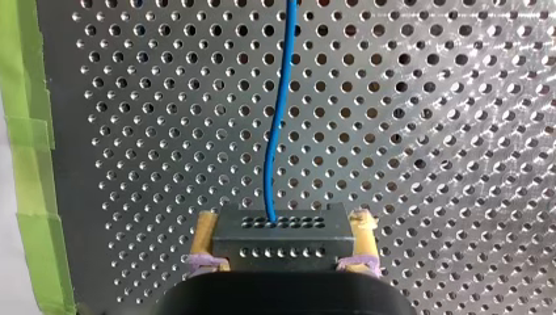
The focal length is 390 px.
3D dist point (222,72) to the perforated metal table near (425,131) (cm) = 16.5
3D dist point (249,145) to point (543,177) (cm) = 23.3
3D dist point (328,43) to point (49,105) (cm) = 23.7
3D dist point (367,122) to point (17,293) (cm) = 38.7
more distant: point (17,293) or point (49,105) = point (17,293)
